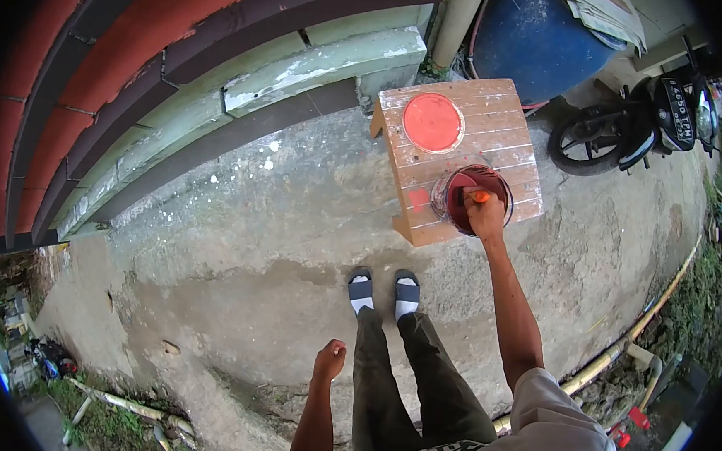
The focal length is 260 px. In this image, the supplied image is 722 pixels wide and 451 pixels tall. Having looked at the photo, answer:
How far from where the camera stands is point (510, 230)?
1.12 meters

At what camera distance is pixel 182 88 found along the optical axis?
51.9 centimetres

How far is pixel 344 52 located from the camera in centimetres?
58.1

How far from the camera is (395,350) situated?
115.1 cm

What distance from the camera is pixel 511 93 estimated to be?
61.1 cm

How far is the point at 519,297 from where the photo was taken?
1.238 ft

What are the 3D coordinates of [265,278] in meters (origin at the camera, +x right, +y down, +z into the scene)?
(-0.481, 0.269, 1.198)

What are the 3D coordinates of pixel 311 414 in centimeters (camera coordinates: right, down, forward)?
(-10.4, 39.8, 41.8)

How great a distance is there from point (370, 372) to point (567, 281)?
4.120ft

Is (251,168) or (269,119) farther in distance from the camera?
(251,168)

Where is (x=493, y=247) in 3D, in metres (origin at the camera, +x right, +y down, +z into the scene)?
(0.251, 0.042, 0.434)

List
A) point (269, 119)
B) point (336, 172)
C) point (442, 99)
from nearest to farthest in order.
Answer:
point (442, 99), point (269, 119), point (336, 172)

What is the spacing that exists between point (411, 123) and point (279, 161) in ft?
2.33

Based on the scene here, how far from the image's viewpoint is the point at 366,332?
894 millimetres

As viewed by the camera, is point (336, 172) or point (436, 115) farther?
point (336, 172)

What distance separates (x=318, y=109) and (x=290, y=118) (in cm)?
12.8

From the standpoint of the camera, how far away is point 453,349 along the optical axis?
45.41 inches

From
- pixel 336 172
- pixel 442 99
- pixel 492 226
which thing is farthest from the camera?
pixel 336 172

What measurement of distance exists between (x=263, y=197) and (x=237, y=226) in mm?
215

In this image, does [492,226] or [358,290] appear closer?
[492,226]

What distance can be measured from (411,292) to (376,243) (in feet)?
0.91

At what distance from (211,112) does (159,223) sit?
3.331ft

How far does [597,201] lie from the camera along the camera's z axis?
1024 mm
